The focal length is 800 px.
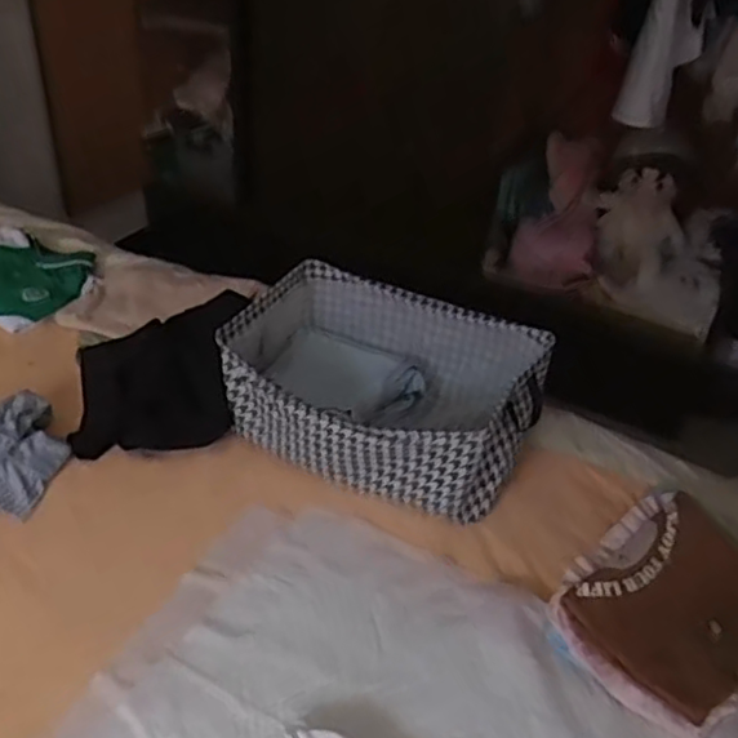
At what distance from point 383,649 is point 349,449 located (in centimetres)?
31.8

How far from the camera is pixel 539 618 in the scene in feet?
3.552

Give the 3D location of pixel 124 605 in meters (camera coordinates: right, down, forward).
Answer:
(-0.353, 0.342, 1.157)

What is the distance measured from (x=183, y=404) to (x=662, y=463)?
2.736ft

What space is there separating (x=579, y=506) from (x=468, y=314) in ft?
1.297

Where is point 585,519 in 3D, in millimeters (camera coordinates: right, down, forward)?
(363, 252, 1330)

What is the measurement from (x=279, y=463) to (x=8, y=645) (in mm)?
463

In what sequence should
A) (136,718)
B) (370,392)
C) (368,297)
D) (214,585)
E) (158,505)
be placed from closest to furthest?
(136,718) → (214,585) → (158,505) → (370,392) → (368,297)

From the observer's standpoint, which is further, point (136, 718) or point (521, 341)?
point (521, 341)

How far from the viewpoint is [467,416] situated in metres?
1.551

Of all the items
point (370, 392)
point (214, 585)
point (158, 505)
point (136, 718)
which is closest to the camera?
point (136, 718)

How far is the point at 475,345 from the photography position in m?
1.496

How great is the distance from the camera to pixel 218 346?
1307mm

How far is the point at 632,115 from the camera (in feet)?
8.428

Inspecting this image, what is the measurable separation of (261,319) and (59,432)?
388 millimetres

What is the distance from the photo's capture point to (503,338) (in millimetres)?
1460

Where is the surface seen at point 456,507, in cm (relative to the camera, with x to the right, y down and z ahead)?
(13.7, 21.7, 124.5)

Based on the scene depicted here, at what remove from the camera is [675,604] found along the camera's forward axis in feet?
3.526

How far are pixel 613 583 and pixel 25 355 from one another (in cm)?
113.5

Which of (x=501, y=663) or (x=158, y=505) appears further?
(x=158, y=505)

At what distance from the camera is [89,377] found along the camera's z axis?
1.359m

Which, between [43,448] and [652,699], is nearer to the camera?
[652,699]

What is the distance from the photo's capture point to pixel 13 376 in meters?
1.479
